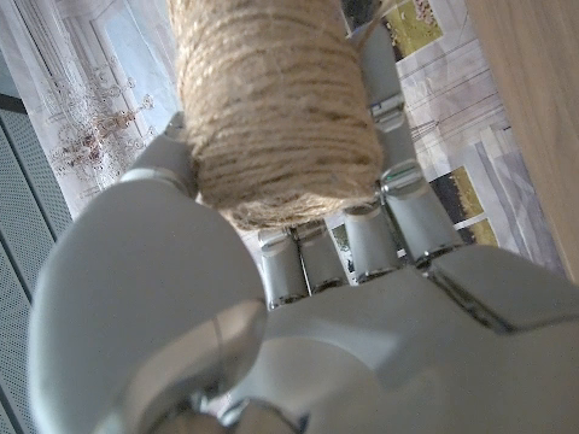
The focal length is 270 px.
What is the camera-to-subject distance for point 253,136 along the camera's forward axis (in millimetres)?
75

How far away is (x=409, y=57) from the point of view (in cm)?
46.1

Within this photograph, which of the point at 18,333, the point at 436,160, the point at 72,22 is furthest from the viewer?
the point at 18,333

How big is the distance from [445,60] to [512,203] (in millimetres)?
243

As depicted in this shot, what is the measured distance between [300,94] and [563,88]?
44.1 cm

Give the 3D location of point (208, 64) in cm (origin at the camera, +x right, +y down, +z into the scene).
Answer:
(-2.4, -4.1, 7.9)

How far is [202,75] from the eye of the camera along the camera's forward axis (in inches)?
3.15

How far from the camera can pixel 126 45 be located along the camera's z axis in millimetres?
528

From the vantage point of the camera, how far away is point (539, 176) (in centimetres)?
44.1

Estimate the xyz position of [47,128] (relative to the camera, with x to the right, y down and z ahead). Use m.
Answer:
(-0.523, -0.176, 0.555)

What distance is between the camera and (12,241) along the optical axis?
103.4 centimetres

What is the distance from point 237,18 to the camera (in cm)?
7.6

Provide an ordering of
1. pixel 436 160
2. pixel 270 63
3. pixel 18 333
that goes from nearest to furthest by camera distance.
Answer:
1. pixel 270 63
2. pixel 436 160
3. pixel 18 333

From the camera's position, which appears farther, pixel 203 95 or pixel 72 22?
pixel 72 22

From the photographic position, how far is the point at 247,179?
3.02 inches

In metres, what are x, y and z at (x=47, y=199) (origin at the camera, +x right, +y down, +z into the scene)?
(-1.158, -0.076, 1.222)

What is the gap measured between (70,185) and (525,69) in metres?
0.824

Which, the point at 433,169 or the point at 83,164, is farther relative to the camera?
the point at 83,164

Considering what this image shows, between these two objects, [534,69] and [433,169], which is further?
[433,169]

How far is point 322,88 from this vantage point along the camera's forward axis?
0.079 meters

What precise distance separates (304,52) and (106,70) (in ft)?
2.096

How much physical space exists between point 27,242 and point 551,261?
1.667 m

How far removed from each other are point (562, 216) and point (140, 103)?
75.1 cm
